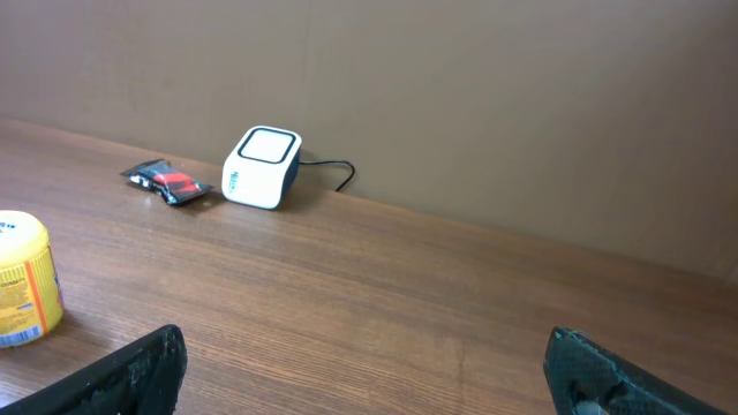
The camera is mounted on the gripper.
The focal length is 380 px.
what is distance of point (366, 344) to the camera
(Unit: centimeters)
About 34.9 cm

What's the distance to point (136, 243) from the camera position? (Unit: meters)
About 0.424 m

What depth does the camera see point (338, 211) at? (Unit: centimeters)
About 58.5 cm

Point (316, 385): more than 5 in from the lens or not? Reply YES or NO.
YES

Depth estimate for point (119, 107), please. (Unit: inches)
About 26.4 in

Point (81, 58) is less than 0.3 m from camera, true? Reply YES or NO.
NO

